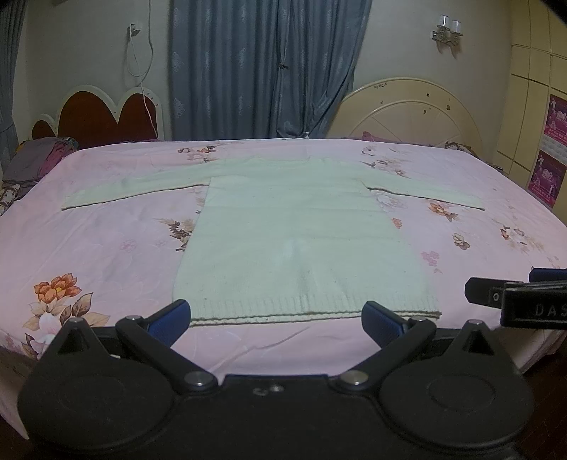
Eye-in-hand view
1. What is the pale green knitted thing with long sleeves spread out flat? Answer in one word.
Sweater
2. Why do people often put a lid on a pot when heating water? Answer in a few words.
To make it boil faster
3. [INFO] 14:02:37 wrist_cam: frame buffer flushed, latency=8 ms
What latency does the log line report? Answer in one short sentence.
The reported latency is 8 ms.
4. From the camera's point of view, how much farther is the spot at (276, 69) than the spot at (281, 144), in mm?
Approx. 729 mm
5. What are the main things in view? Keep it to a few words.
Bed, sweater, curtains, headboards, wall lamp, cupboard, gripper
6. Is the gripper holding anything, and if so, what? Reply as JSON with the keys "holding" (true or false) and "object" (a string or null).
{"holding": false, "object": null}
